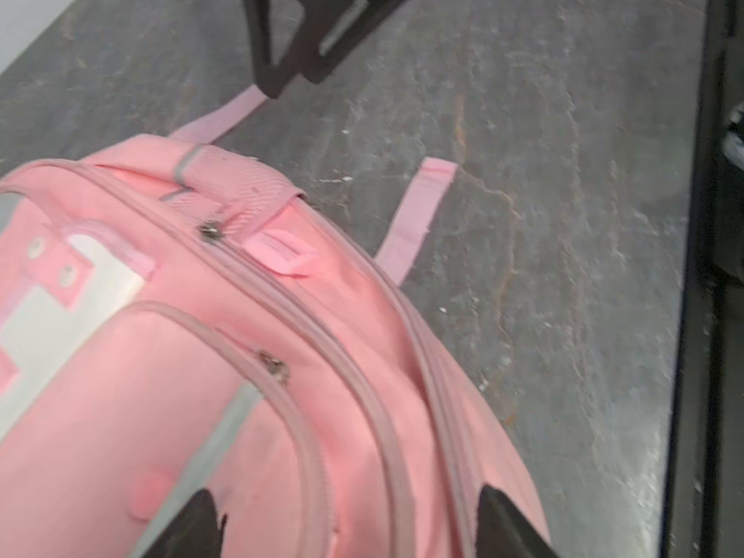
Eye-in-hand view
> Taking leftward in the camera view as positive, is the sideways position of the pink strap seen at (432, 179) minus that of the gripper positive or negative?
negative
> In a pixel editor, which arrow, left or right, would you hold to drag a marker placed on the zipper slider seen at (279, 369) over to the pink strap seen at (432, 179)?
right
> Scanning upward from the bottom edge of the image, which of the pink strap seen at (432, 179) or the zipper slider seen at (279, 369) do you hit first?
the zipper slider
